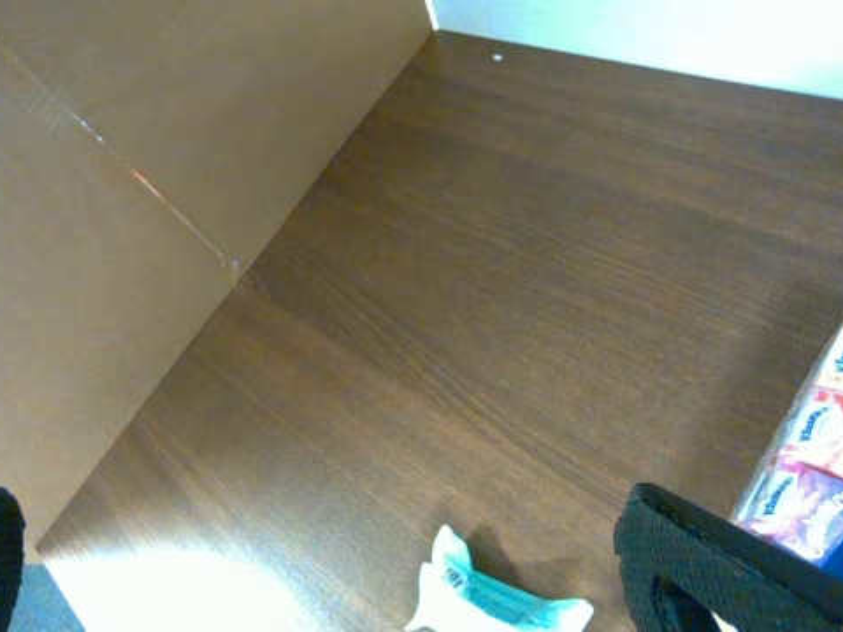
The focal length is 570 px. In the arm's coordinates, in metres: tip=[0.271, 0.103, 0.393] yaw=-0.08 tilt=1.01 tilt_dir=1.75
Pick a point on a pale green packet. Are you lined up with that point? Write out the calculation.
Pale green packet: pixel (468, 604)
Spot straight below the gripper: (542, 604)
Offset right in the image ≈ -0.049 m
Offset up in the image ≈ 0.000 m
Image right, in the arm's axes = (cos(yaw), sin(yaw)) = (cos(-0.08), sin(-0.08)) = (0.997, -0.080)
Image up, in the arm's axes = (-sin(yaw), cos(yaw)) = (0.080, 0.997)
Move = offset right × image right + offset up × image up = -0.049 × (0.997, -0.080) + 0.000 × (0.080, 0.997) = (-0.049, 0.004) m
Goal = tip + move = (0.271, 0.103) + (-0.049, 0.004) = (0.222, 0.107) m
Distance to move = √((-0.049)² + 0.004²) = 0.049 m
Lined up (within 0.02 m)? 0.049 ≥ 0.02, so no
